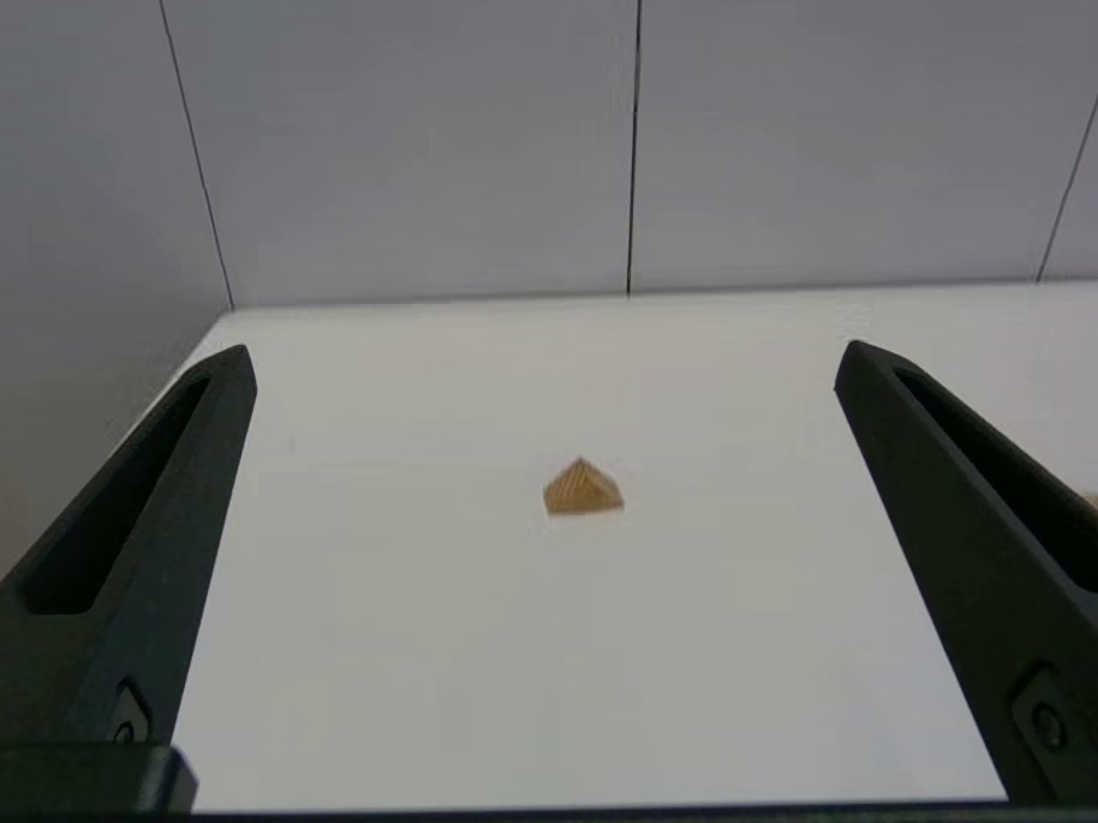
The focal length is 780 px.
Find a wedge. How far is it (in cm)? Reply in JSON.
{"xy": [583, 489], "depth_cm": 47.9}
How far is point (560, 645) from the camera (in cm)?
39.4
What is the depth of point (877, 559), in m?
0.44
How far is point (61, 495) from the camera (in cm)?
92.8
